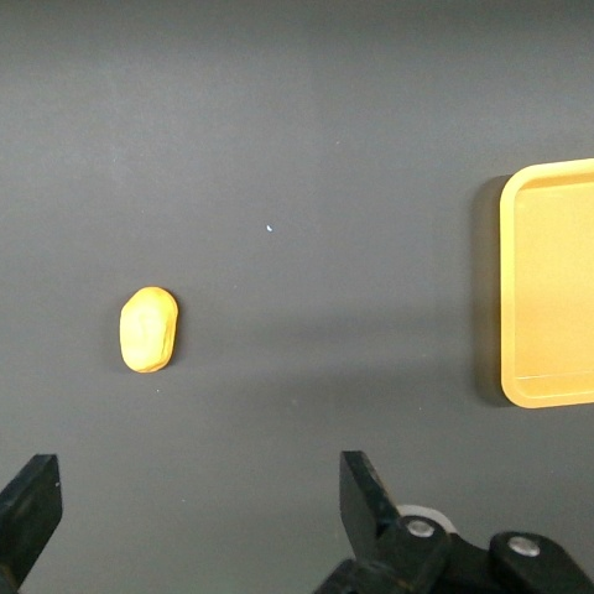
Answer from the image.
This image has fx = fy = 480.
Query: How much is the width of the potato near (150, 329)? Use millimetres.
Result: 61 mm.
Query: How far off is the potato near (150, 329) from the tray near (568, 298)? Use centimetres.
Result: 46.1 cm.
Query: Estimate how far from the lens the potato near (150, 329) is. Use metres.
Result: 0.495 m.
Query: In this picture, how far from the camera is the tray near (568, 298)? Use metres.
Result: 0.529 m.
